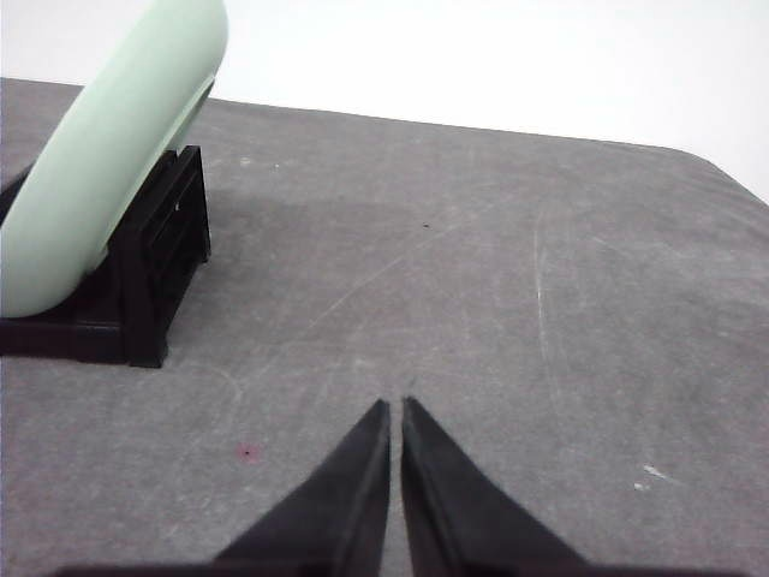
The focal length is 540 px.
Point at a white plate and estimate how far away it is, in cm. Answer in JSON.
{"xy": [135, 111], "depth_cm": 20.5}
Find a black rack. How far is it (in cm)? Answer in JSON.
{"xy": [113, 321], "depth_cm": 27.3}
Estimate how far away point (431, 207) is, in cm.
48.8
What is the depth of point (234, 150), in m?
0.543
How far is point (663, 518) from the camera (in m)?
0.243
